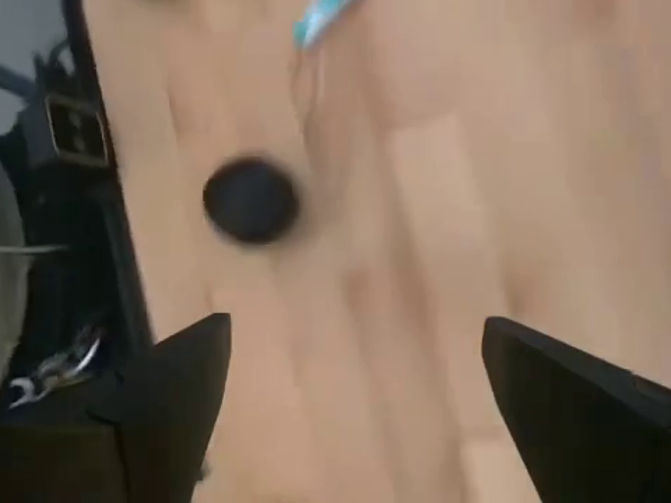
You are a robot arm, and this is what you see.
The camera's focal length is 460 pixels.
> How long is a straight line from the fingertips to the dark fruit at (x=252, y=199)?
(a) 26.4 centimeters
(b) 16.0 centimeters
(b) 16.0 centimeters
